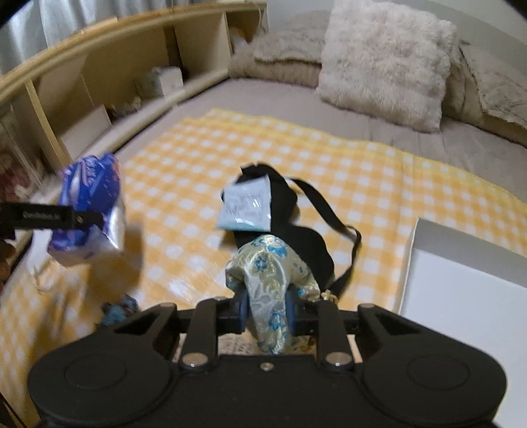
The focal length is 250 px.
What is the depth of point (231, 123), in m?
0.528
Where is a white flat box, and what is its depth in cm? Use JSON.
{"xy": [461, 296], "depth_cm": 22.5}
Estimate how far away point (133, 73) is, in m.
0.654
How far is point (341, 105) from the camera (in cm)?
58.1
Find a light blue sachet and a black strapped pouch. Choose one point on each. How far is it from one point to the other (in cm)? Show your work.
Light blue sachet: pixel (247, 207), depth ≈ 31.9 cm
Black strapped pouch: pixel (296, 230), depth ≈ 29.9 cm
Gap in the image plane ≈ 6.9 cm
Depth gap = 31.9 − 29.9 = 2.0 cm
Distance = √(gap in the image plane² + depth gap²) = √(6.9² + 2.0²) = 7.2 cm
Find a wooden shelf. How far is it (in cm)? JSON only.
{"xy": [99, 79], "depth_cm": 53.3}
